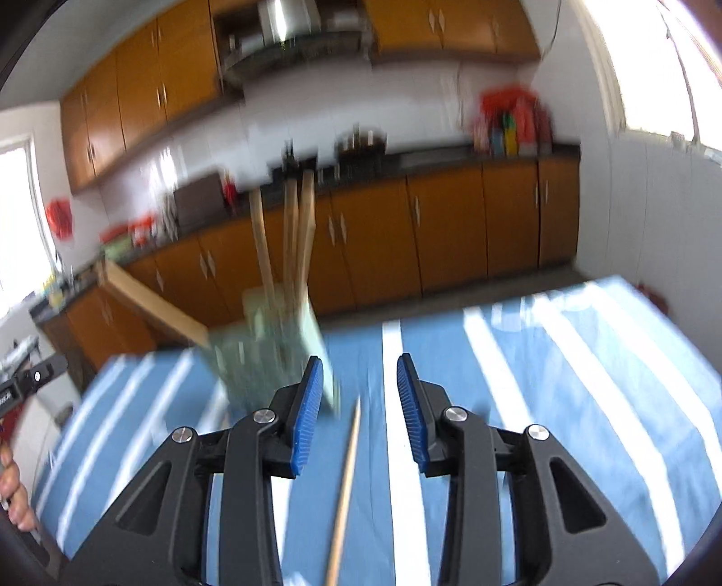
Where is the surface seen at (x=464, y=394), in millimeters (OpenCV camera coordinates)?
(122, 119, 297)

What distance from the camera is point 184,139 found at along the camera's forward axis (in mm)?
1492

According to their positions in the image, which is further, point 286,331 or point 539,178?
point 539,178

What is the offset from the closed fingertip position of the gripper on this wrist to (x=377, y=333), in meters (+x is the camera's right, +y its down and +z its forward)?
(0.025, 0.027, 0.303)

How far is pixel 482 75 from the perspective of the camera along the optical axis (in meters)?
1.378

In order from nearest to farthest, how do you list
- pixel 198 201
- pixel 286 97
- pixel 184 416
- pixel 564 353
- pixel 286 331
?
pixel 286 331
pixel 564 353
pixel 184 416
pixel 286 97
pixel 198 201

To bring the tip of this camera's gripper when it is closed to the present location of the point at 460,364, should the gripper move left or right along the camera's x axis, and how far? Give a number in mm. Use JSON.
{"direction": "right", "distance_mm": 129}

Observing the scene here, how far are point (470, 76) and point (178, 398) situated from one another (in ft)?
7.355

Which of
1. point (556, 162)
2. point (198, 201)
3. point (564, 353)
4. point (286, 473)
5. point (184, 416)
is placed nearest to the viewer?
point (286, 473)

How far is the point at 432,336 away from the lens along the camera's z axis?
401mm

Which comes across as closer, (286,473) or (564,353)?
(286,473)

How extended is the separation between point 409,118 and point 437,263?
99.7 cm

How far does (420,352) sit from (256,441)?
33.4 cm

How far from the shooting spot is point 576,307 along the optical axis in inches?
14.49

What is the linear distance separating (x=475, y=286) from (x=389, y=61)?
1.494 m

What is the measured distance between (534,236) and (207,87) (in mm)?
2072

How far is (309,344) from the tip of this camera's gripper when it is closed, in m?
0.134

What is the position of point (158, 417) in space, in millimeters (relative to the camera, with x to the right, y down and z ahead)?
(-330, 203, 330)

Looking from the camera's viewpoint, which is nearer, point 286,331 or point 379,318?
point 286,331

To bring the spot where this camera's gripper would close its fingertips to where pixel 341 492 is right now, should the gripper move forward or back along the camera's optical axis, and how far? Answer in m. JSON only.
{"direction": "forward", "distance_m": 0.088}

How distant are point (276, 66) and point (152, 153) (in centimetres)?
118.7

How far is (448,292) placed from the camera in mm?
1587

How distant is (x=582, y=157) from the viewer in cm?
112.0

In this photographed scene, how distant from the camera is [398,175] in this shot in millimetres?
1223

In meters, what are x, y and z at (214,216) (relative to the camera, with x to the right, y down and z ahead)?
(-0.879, -0.461, 1.466)

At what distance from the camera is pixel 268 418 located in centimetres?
7.6

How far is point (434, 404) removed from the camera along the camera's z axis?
0.282ft
